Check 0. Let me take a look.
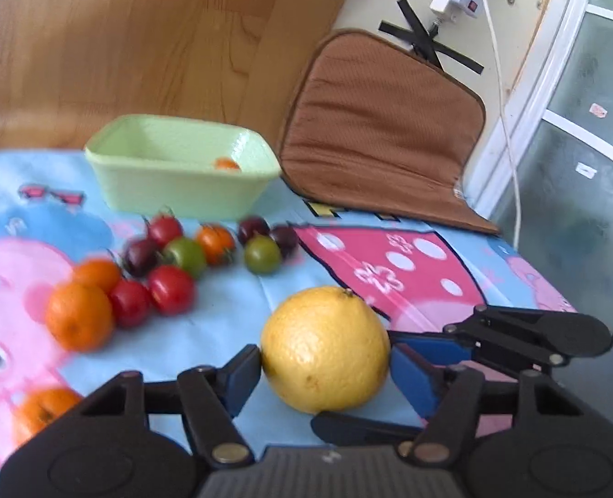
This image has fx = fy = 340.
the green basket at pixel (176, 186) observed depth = 0.254 metres.
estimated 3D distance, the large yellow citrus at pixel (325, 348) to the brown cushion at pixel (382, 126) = 0.461 metres.
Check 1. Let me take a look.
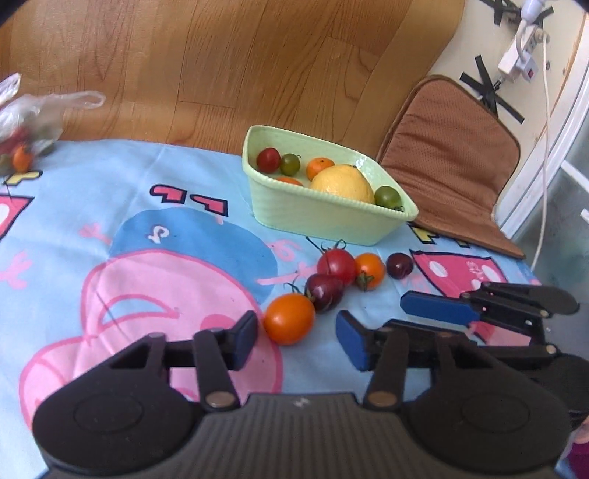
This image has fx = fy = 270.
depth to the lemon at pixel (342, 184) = 0.237 metres.
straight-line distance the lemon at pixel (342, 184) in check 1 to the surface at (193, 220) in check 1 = 0.133 metres.
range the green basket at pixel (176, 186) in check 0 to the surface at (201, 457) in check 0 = 0.231 metres.
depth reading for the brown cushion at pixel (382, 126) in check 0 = 0.512 metres.
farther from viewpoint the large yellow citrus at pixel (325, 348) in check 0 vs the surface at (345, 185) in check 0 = The surface at (345, 185) in check 0.
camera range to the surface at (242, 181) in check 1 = 0.292 metres.
